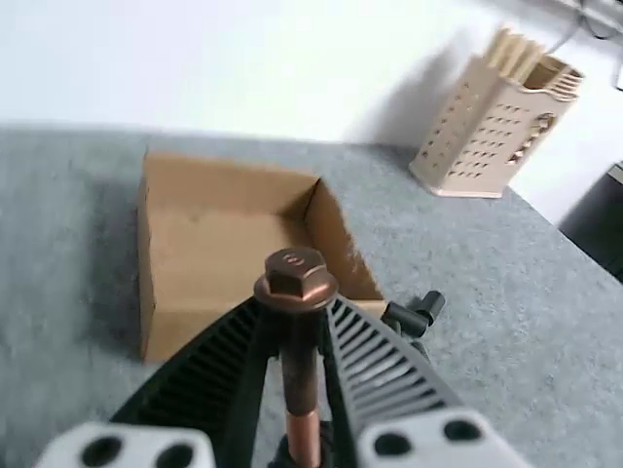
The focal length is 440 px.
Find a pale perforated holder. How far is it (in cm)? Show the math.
Location: (496, 127)
Edges: (451, 195), (520, 84)
Apparent size = √((520 − 451)² + (195 − 84)²) = 131 px
Actual size ≈ 15.2 cm
Distance = focal length × actual size / apparent size = 440 × 15.2 / 131 = 51.1 cm
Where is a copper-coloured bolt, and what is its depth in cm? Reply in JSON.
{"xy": [297, 322], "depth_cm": 11.1}
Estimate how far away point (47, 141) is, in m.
0.38
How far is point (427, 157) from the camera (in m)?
0.57
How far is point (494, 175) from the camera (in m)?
0.59
